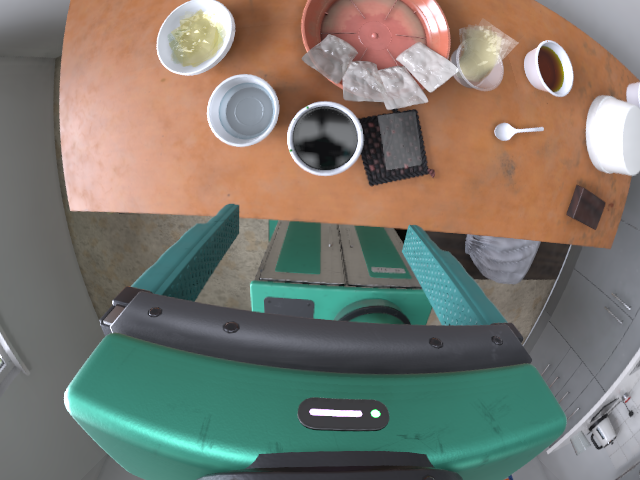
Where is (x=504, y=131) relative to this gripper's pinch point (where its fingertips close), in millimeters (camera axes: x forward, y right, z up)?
(234, 369, 210)

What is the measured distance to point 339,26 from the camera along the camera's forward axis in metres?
0.375

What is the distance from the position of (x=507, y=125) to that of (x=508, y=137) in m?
0.025

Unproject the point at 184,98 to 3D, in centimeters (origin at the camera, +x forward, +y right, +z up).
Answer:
(42.7, -25.2, 26.4)

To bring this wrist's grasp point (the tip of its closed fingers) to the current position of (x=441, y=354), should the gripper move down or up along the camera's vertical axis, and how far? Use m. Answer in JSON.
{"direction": "down", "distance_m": 0.041}

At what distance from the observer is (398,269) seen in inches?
25.19

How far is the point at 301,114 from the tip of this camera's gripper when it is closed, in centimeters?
26.7

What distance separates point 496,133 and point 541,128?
13.5cm

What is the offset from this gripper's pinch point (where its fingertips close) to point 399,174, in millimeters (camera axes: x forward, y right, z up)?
(277, 143, 112)

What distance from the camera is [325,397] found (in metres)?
0.053

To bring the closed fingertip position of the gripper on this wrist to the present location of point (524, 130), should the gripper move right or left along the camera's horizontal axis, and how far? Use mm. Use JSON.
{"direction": "right", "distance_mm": 417}

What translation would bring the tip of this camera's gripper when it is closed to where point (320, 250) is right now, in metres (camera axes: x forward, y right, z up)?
(0.502, -0.001, -0.036)

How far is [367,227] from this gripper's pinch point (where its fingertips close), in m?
0.702

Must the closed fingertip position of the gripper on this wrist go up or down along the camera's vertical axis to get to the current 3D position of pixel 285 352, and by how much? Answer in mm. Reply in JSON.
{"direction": "down", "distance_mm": 37}

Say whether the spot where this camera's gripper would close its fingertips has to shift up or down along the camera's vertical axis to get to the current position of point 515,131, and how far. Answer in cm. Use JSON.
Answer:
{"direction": "up", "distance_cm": 21.1}

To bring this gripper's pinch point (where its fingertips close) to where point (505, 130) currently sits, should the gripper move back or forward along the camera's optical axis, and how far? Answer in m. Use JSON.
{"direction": "forward", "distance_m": 0.233}

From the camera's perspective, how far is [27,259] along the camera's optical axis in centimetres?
96.4

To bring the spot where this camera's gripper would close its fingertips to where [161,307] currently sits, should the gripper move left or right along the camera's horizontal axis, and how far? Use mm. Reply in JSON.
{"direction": "left", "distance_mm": 50}

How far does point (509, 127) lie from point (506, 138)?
0.025 m

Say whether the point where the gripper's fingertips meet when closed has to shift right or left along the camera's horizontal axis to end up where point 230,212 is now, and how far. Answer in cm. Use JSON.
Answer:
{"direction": "left", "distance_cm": 6.4}
